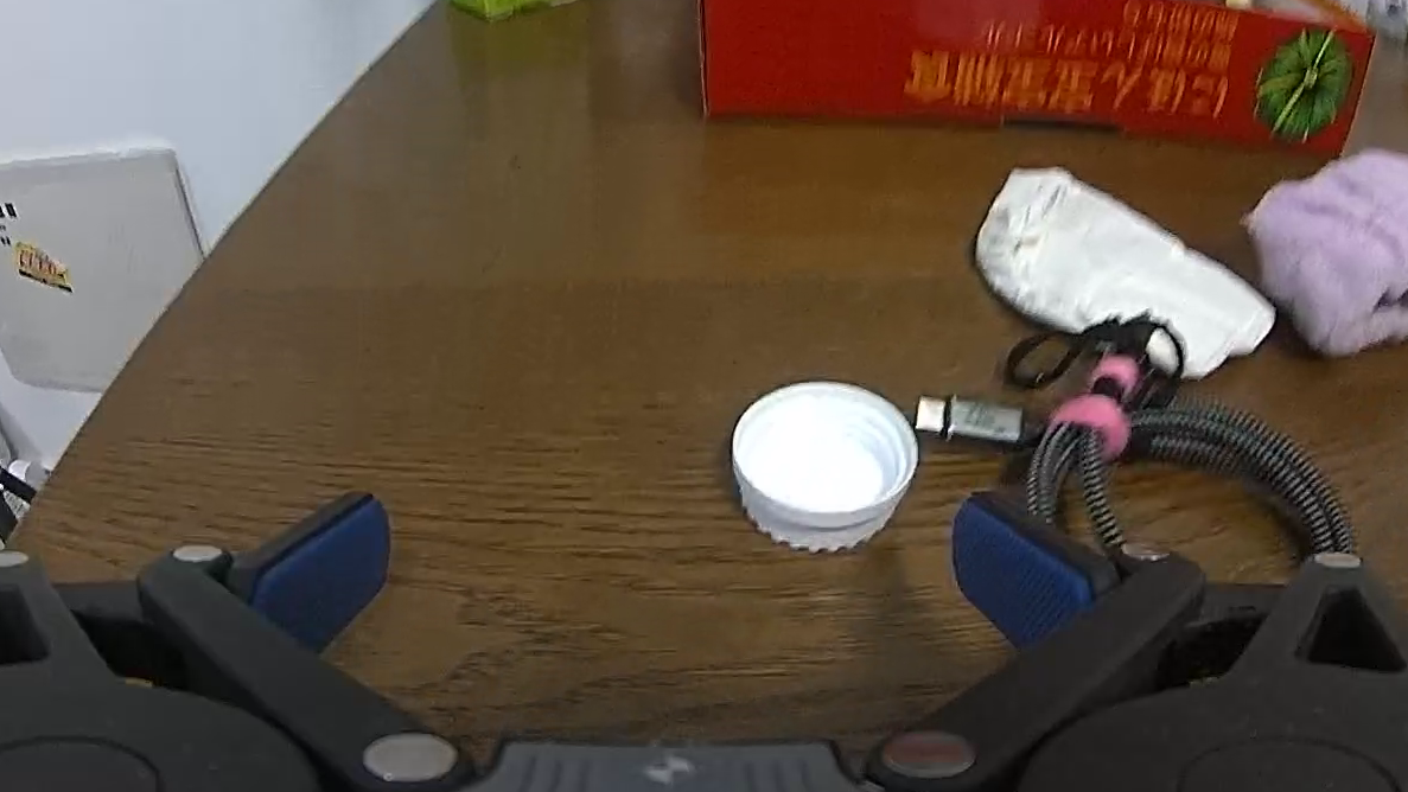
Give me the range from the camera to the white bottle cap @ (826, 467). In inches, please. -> about 7.3 in
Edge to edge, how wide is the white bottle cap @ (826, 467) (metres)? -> about 0.041 m
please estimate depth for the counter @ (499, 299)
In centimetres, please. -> about 27.4 cm
